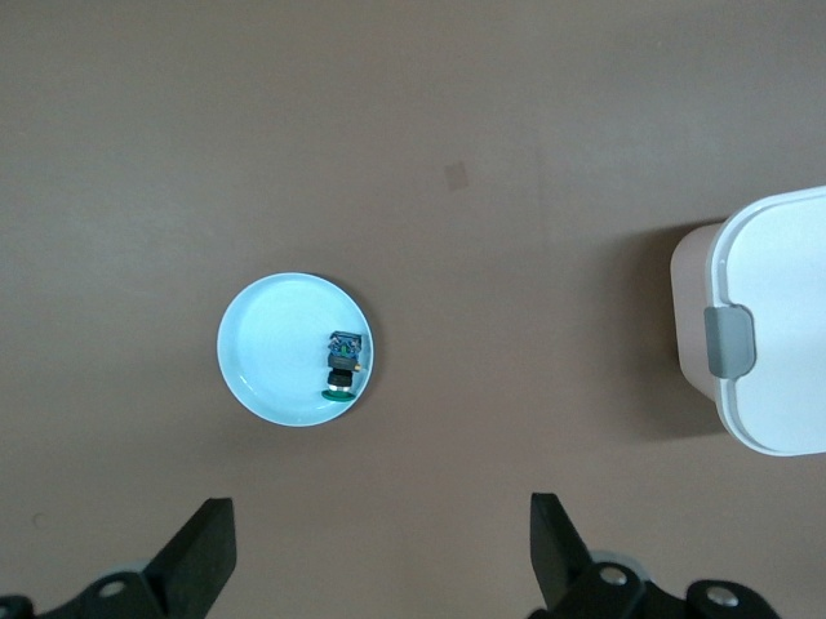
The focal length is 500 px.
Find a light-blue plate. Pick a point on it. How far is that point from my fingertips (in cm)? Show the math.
Where the fingertips would meet: at (385, 504), depth: about 16.4 cm
Light-blue plate: at (276, 328), depth: about 60.0 cm
Ahead = object depth - fingertip depth = 60.0 - 16.4 = 43.6 cm
Right of the fingertips: about -15.8 cm
Down from the fingertips: about -4.7 cm
Straight-line distance = sqrt(ahead^2 + right^2 + down^2) = sqrt(43.6^2 + (-15.8)^2 + (-4.7)^2) = 46.6 cm
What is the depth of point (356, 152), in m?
0.570
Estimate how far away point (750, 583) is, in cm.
62.6
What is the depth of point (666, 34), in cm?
54.4
